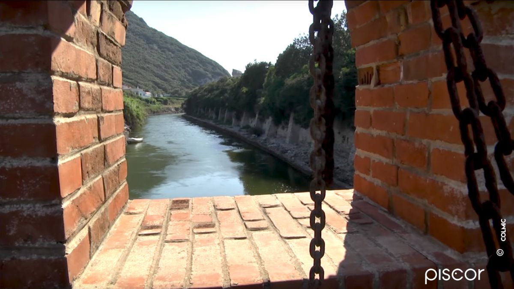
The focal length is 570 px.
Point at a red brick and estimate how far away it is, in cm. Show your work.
Location: (436, 194)
Edges: (398, 175), (475, 213)
Size in pixels = √((475 - 398)² + (213 - 175)²) = 86 px
Actual size ≈ 20.0 cm
Depth = focal length · actual size / size in pixels = 570 · 20.0 / 86 = 132.6 cm
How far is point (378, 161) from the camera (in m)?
1.381
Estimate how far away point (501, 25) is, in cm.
131.5
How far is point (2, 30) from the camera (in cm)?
129.4
